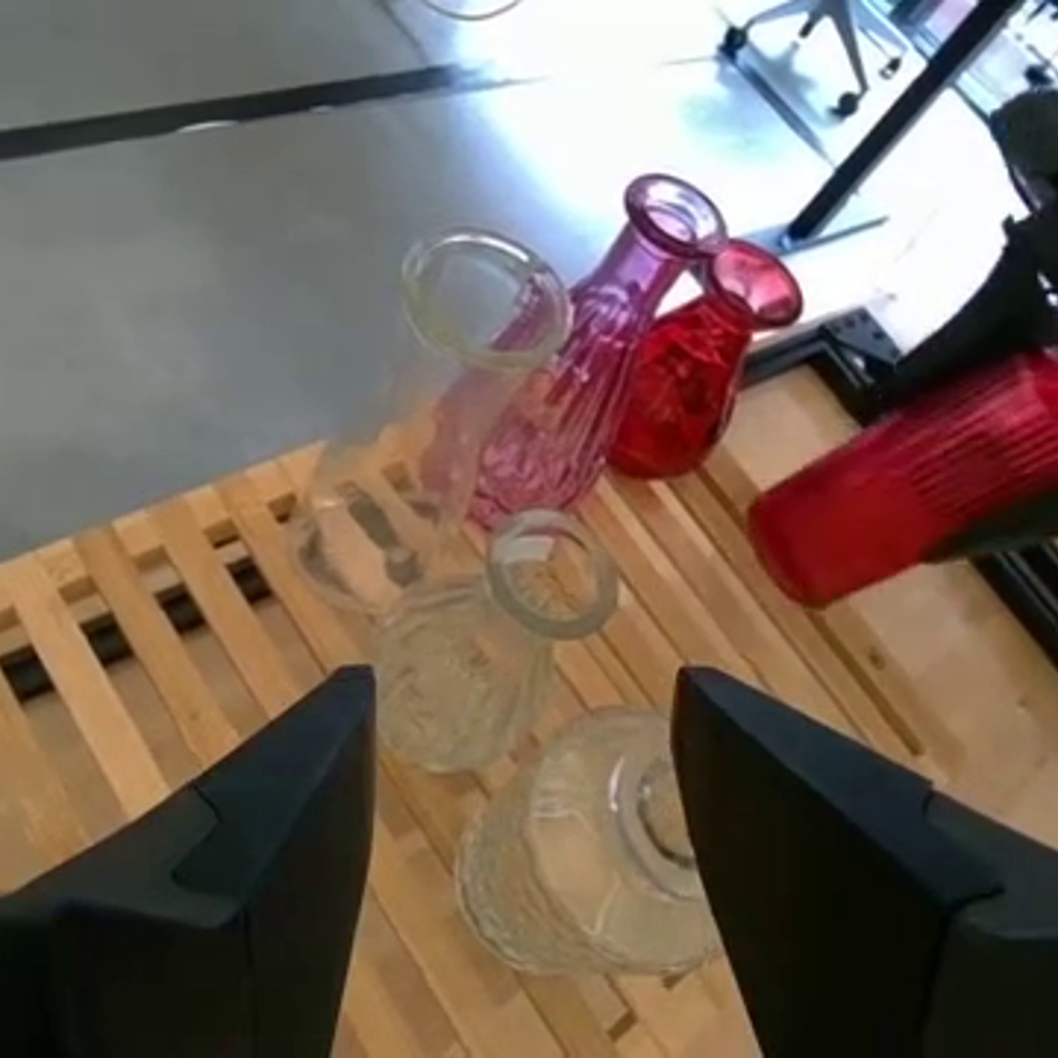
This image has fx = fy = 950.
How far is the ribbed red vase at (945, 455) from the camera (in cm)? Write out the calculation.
Real span ~ 4.5 cm
Edge pixels: (916, 401), (980, 520)
Apparent span = sqrt((980 - 916)**2 + (520 - 401)**2) = 135 px
Distance = focal length * real span / apparent span = 950 * 4.5 / 135 = 31.7 cm
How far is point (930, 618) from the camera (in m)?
0.696
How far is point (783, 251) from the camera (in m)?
2.422
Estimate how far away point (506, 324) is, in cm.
26.2
